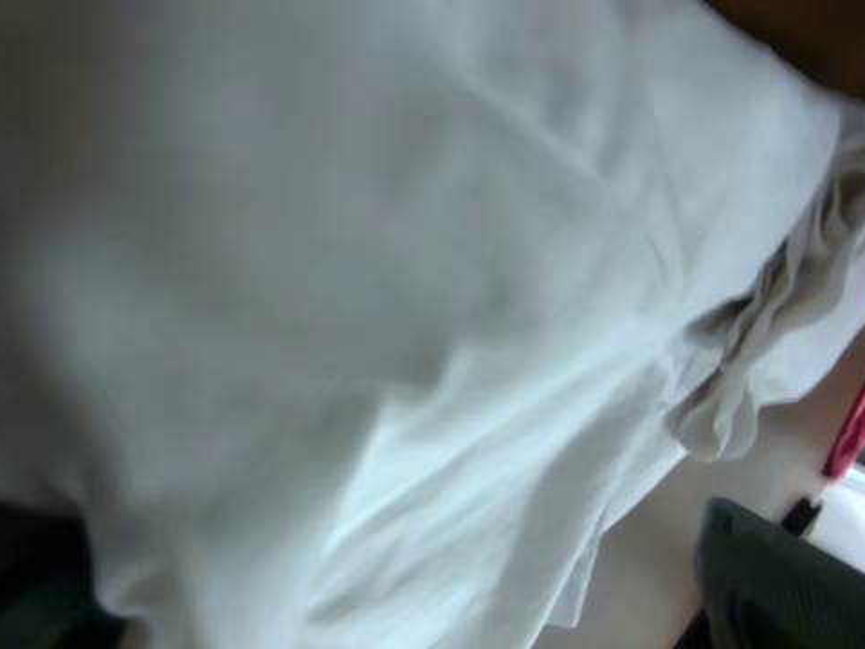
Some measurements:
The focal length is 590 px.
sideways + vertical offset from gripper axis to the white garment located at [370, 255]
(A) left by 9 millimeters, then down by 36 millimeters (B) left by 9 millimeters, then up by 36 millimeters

(B) left by 9 millimeters, then up by 36 millimeters

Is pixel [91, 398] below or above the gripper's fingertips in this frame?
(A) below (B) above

(B) above

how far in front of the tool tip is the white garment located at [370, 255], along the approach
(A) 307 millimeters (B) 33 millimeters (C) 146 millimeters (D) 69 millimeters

(B) 33 millimeters

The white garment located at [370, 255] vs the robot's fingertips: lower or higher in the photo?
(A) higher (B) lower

(A) higher

